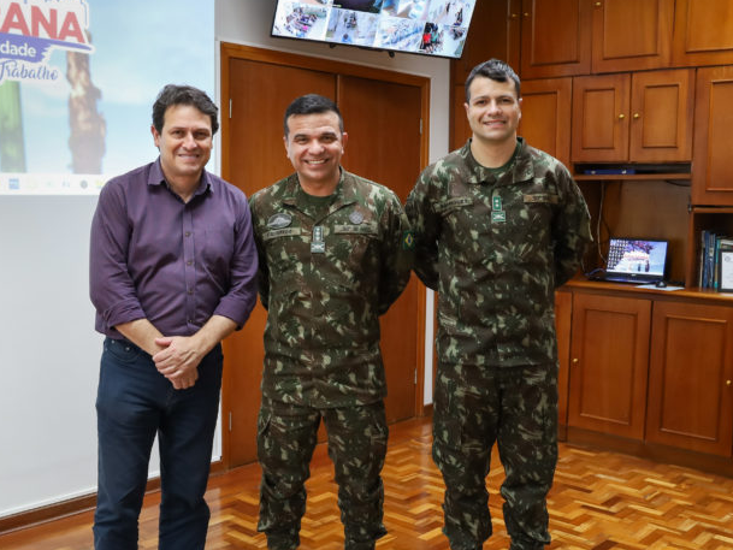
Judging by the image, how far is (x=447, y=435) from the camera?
2.63m

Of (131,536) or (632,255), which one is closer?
(131,536)

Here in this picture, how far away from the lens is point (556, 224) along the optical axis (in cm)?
266

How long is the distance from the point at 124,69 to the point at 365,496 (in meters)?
2.08

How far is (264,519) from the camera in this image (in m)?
2.56

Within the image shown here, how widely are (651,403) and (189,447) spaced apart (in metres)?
2.82

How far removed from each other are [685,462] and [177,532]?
2.89 meters

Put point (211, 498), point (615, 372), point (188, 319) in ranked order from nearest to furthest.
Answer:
1. point (188, 319)
2. point (211, 498)
3. point (615, 372)

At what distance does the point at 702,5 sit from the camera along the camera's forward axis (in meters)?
4.33

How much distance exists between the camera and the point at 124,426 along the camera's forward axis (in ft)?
7.57

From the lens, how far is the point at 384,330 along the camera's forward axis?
4.99m

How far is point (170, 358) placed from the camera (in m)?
2.25

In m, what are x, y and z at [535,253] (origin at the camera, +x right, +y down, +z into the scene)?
(0.49, -0.06, 2.57)

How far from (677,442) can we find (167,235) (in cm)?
309

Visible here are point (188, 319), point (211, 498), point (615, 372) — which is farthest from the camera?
point (615, 372)

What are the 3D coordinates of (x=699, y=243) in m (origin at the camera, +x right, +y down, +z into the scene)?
(1.70, -0.16, 4.57)

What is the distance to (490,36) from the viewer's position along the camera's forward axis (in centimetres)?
500

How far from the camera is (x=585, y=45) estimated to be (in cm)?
468

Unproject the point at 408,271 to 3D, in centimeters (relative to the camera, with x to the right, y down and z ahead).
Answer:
(13, -1, 264)

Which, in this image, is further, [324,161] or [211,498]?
[211,498]

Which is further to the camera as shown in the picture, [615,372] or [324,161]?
[615,372]

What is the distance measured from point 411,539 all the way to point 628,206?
2563 millimetres

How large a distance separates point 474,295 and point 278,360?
2.01ft
